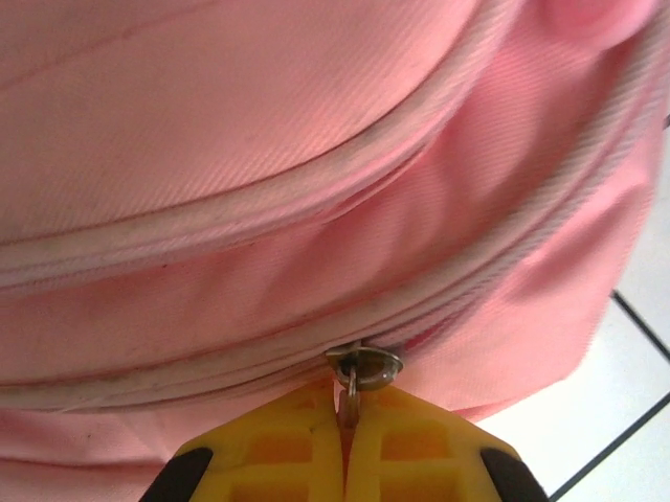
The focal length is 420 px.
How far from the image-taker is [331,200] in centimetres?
7.3

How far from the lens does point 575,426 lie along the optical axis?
7.72 inches

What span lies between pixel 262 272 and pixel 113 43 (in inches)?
1.83

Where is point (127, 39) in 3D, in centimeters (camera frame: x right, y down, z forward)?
(-3.4, -3.6, 6.8)

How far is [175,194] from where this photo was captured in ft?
0.225

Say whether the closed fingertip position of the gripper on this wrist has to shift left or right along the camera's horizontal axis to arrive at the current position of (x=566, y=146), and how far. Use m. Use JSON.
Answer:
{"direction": "right", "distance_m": 0.041}

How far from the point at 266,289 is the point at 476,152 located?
4.8 centimetres

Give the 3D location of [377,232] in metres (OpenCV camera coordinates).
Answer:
(0.008, -0.004, 0.079)

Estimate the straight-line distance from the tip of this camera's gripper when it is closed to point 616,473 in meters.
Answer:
0.184

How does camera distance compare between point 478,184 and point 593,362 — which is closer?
point 478,184

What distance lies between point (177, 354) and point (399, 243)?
0.048 meters

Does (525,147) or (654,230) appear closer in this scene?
(525,147)

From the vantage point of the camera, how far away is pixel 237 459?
0.202 feet

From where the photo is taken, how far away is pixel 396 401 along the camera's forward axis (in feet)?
0.266

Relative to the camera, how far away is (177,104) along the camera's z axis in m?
0.069

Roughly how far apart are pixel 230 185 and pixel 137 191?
1.6 cm

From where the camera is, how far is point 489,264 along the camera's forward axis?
0.253ft

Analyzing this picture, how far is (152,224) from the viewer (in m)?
0.068

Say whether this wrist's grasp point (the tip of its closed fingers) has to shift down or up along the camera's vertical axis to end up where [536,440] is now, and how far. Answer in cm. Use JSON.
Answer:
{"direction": "down", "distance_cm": 5.5}

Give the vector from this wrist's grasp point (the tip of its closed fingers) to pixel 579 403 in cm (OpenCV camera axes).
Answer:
(11.6, 3.7, 10.2)

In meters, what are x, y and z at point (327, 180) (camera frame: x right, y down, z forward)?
(-0.001, -0.012, 0.070)

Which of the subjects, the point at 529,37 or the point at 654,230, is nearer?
the point at 529,37

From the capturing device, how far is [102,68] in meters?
0.069

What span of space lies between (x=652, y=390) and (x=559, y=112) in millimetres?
187
